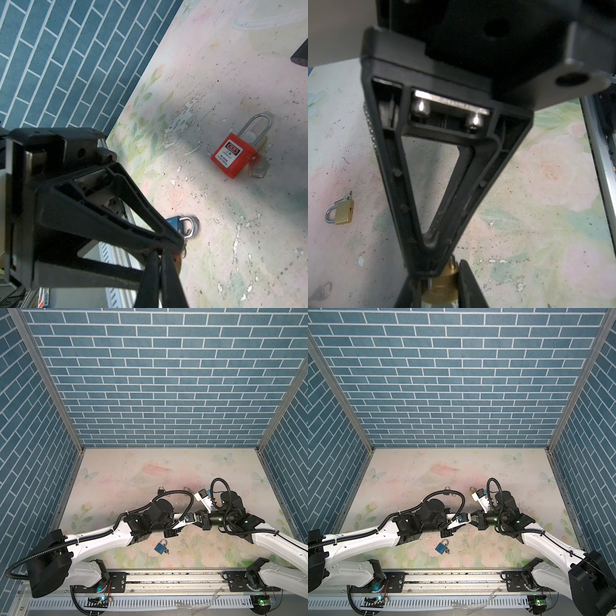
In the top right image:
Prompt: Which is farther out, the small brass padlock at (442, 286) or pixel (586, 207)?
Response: It would be pixel (586, 207).

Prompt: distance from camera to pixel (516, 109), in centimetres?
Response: 7.0 centimetres.

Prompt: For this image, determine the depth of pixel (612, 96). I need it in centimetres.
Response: It's 27.0 centimetres away.

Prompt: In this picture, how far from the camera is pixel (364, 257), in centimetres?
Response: Roughly 22.9 centimetres from the viewpoint.

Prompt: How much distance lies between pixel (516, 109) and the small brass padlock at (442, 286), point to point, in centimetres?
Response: approx 7.4 centimetres

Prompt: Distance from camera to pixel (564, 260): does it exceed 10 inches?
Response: no

